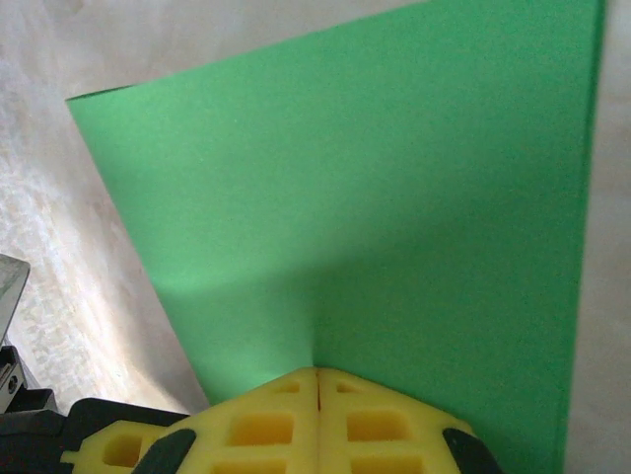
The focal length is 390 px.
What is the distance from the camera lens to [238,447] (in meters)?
0.059

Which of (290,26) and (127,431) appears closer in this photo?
(290,26)

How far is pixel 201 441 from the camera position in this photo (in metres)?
0.060

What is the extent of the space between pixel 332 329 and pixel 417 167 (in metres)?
0.041

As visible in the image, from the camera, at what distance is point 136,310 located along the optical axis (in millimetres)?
167

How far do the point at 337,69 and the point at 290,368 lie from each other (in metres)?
0.071

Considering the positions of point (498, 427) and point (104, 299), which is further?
point (104, 299)

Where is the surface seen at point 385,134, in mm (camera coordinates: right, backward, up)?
(11, -63, 17)

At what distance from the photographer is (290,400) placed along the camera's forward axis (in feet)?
0.242

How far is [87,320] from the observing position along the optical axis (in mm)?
229

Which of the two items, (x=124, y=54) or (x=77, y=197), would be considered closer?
(x=124, y=54)

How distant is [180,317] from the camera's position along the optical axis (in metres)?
0.132

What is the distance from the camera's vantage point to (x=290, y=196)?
81mm

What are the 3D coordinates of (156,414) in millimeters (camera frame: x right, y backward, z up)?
(-53, -127, -57)

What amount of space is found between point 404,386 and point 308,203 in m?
0.041

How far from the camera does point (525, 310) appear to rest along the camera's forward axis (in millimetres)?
56

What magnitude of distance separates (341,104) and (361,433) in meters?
0.060

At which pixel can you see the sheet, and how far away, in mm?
[394, 197], 65 mm
